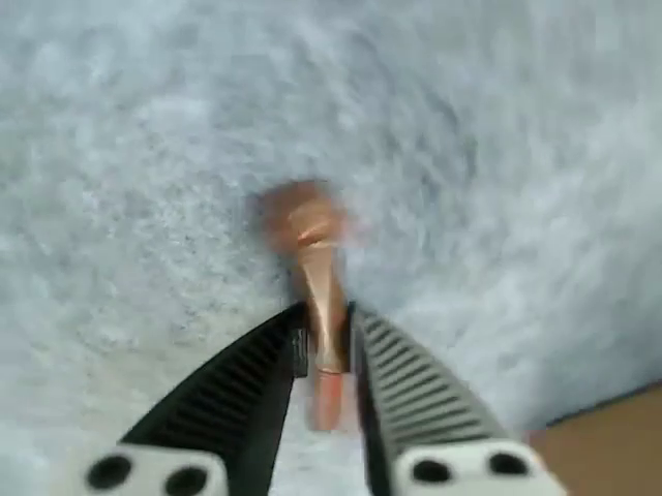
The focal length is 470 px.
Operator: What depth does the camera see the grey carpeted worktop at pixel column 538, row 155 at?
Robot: About 86 millimeters.
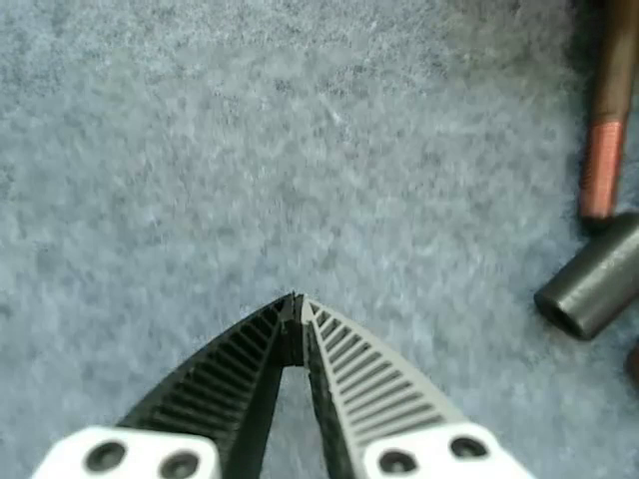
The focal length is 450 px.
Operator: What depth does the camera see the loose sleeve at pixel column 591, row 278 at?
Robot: About 112 millimeters.
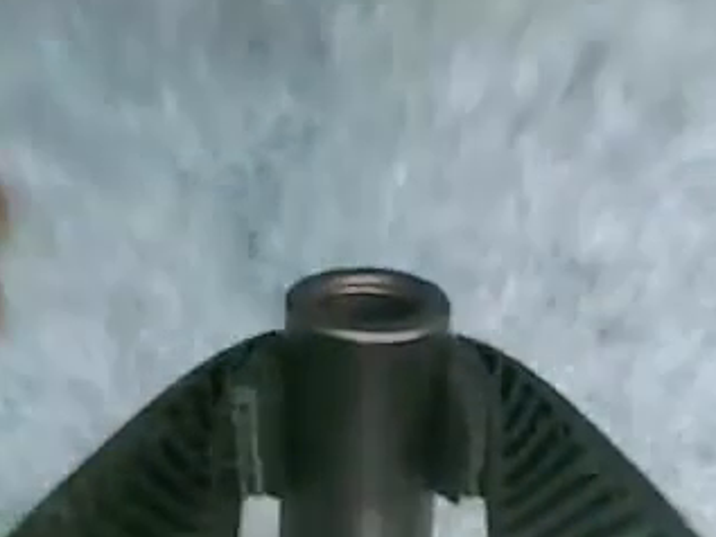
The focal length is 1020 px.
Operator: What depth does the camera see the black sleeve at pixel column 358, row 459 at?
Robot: About 117 millimeters.
